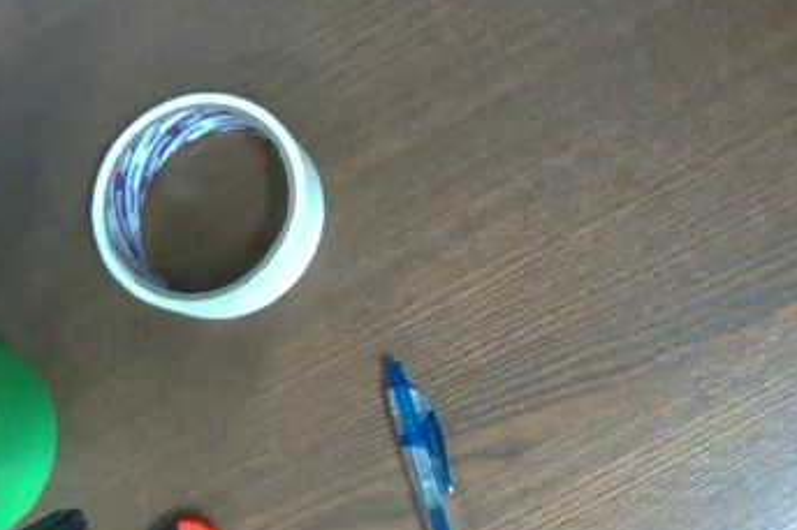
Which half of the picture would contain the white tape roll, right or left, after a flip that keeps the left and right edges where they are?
Left
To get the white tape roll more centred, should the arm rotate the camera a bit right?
No
